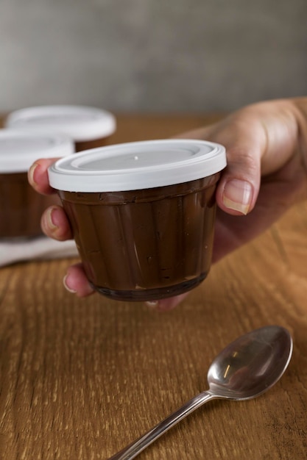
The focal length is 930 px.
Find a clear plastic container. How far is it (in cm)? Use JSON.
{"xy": [143, 214], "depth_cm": 42.9}
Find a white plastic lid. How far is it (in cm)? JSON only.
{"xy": [137, 165], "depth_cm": 44.1}
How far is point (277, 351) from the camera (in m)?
0.463
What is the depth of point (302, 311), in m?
0.520
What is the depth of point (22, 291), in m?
0.578
